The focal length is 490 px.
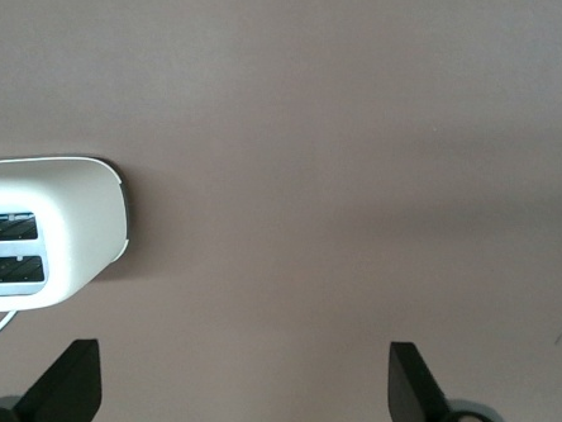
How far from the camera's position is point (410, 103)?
0.57 meters

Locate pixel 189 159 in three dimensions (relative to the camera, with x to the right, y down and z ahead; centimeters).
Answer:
(-11.1, -6.3, 59.1)

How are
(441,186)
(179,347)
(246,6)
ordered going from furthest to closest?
(179,347)
(441,186)
(246,6)

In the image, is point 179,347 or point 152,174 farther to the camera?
point 179,347

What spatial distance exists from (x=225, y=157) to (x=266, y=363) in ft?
0.90

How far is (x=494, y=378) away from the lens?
650 millimetres

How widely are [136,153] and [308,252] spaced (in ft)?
0.80

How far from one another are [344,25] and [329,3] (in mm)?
31

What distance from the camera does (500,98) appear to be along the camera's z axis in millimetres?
568

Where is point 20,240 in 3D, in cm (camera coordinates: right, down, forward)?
(-24.6, 2.7, 46.0)

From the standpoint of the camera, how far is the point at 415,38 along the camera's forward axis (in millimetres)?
554

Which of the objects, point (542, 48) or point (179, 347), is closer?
point (542, 48)

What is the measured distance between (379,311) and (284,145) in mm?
243

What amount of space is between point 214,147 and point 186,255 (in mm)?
141

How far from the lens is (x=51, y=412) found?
0.12 meters

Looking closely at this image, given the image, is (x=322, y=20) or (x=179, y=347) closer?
(x=322, y=20)

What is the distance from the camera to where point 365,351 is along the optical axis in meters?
0.65

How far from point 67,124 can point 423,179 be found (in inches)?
17.12

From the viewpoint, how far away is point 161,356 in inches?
25.71

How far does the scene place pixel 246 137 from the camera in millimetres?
584

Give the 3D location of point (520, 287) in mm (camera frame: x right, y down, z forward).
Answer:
(300, 95, 621)

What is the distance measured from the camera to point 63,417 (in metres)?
0.13

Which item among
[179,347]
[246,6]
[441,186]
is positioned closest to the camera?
[246,6]
